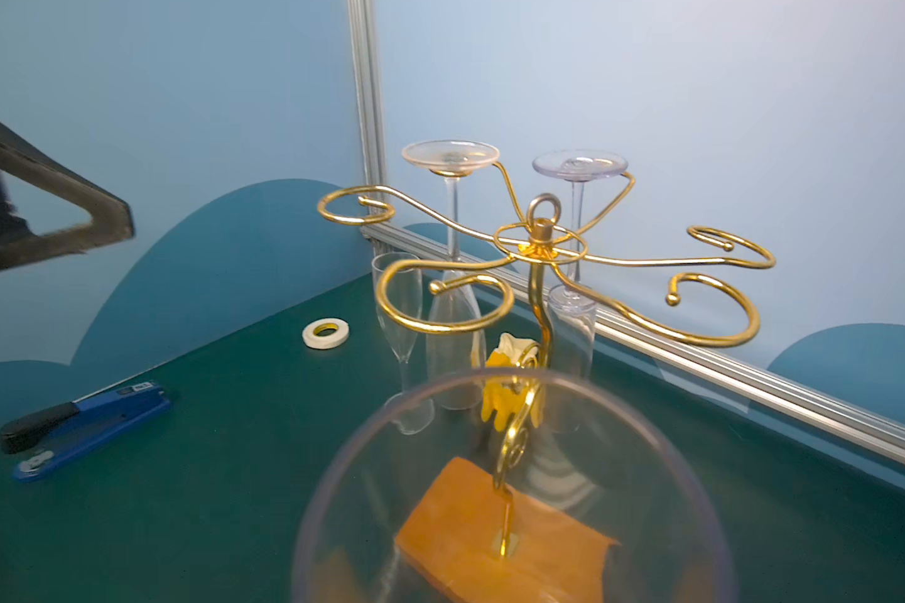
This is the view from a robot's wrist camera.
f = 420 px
<question>What does the blue stapler near (78, 428) measure across?</question>
<answer>5.7 cm, roughly.</answer>
<question>Could you estimate how far the tape roll near (317, 341) is from the camera?</question>
<answer>It's about 69.9 cm away.</answer>
